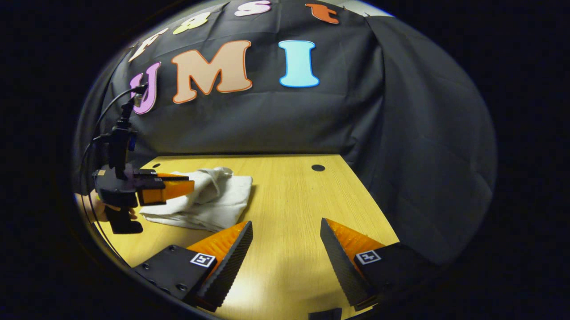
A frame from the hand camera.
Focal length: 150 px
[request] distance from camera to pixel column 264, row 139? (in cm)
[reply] 64.3 centimeters
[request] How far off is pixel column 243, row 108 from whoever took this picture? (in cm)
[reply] 56.5 centimeters
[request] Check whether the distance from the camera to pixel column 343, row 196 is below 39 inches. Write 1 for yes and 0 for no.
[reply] 1
